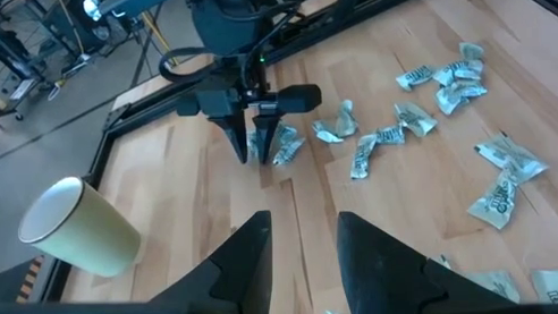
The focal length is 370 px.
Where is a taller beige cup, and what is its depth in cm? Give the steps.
Pixel: (73, 226)
Endpoints: (34, 202), (138, 250)
Size in pixels = √((138 − 34)² + (250 − 202)²) = 115 px
True size ≈ 14.0 cm
Depth = focal length × true size ÷ size in pixels = 370 × 14.0 ÷ 115 = 45.0 cm
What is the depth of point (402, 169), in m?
0.395
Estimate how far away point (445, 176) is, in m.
0.367
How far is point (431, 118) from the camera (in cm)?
41.9
